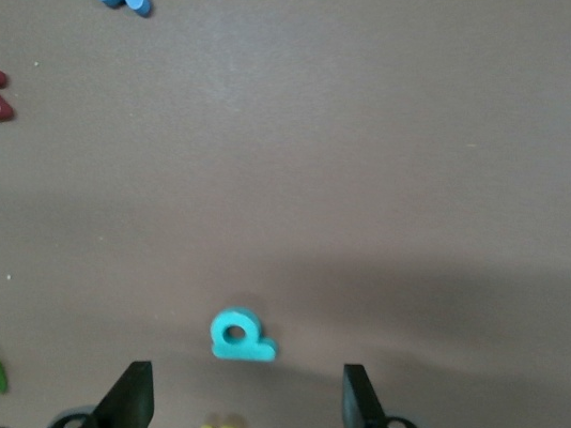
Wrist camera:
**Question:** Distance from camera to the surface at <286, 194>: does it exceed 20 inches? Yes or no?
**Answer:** no

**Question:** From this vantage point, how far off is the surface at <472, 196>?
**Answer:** 7.6 inches

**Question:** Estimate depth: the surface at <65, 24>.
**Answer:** 8.1 inches

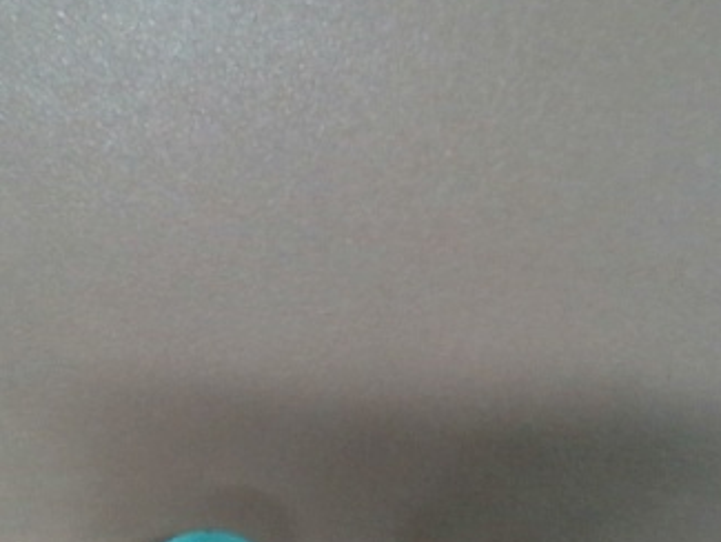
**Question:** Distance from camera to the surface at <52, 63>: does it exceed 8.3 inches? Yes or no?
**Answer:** no

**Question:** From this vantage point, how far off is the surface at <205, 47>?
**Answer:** 5.7 inches

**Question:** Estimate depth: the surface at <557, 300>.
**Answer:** 5.8 inches

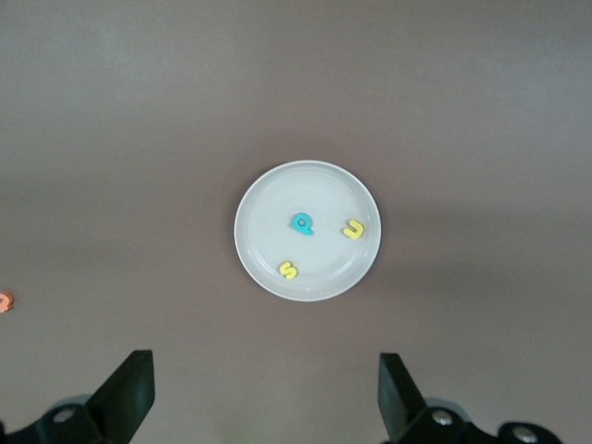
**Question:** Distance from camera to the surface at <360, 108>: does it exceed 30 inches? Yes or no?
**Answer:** no

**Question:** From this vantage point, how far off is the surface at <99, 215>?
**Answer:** 21.3 inches

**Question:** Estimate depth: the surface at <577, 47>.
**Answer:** 19.0 inches

